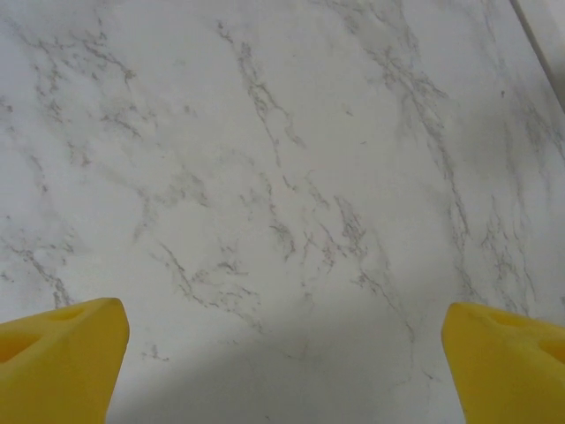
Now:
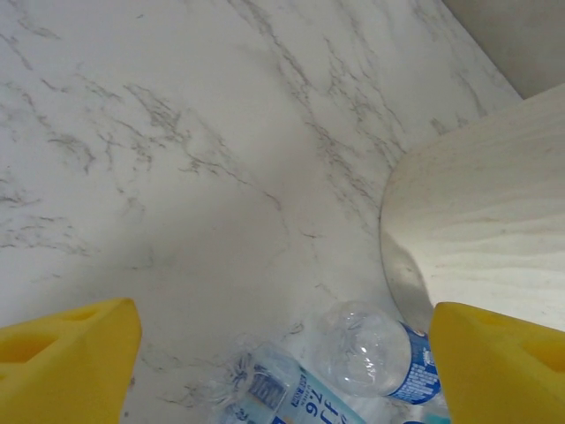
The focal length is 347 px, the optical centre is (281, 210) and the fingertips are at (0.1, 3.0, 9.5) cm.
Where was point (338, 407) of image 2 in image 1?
out of view
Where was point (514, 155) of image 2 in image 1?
out of view
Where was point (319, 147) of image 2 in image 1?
[459, 294]
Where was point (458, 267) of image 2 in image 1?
out of view
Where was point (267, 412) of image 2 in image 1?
out of view
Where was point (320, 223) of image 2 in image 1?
[440, 367]
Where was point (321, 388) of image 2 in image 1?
out of view
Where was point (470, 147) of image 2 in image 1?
out of view
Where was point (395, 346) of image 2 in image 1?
out of view
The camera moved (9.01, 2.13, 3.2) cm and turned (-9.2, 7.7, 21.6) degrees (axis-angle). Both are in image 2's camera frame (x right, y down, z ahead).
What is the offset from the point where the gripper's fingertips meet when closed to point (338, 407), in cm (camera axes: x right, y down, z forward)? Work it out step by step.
In image 1: out of view, so can't triangulate
Estimated depth ~ 20.4 cm
Right of the camera = (x - centre x) * depth / focal length = (338 - 281) * 20.4 / 347 = 3.4 cm
Down from the camera = (y - centre y) * depth / focal length = (407 - 210) * 20.4 / 347 = 11.6 cm
From the fingertips = (right, down, depth) - fingertips = (3.4, 11.6, 20.4) - (0.1, 3.0, 9.5) = (3.3, 8.6, 10.9) cm
Would the fingertips close on that exact spot? no
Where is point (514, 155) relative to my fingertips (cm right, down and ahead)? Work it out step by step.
In image 1: out of view, so can't triangulate
Estimated depth ~ 22.3 cm
Right of the camera ~ 15.2 cm
Down from the camera ~ -3.6 cm
From the fingertips = (right, down, depth) - fingertips = (15.2, -3.6, 22.3) - (0.1, 3.0, 9.5) = (15.1, -6.6, 12.8) cm
Would the fingertips close on that exact spot? no
